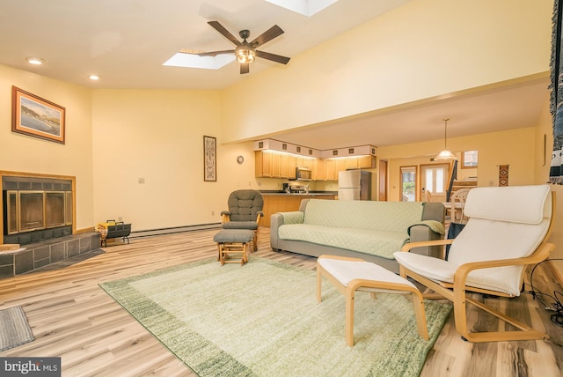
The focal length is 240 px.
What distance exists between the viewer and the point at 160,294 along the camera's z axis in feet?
7.26

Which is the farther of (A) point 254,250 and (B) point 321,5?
(A) point 254,250

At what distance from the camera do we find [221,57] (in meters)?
4.33

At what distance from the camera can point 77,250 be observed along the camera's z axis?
11.8ft

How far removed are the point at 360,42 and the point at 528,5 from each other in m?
1.70

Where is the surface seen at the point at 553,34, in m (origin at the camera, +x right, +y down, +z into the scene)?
(1.83, -1.03, 1.61)

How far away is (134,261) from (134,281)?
897mm

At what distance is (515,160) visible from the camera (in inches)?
218

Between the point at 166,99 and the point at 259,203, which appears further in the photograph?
the point at 166,99

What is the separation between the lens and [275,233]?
12.2 ft

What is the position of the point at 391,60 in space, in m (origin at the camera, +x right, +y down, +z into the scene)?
(1.43, -1.67, 3.12)

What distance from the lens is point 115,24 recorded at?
2.76 meters

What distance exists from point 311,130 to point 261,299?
4.45 meters

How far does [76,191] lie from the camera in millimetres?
4195

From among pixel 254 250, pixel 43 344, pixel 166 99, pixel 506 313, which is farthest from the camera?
pixel 166 99

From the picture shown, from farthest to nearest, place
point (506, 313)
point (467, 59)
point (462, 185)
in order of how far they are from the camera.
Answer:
point (462, 185) → point (467, 59) → point (506, 313)

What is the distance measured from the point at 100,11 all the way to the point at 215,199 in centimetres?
415

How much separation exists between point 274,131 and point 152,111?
2.68m

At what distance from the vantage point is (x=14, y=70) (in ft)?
11.0

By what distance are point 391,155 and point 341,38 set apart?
5.01 metres

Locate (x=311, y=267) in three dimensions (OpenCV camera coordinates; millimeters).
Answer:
(385, 1000, 3037)

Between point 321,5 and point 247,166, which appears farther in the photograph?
point 247,166

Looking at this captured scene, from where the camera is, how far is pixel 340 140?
7.05m
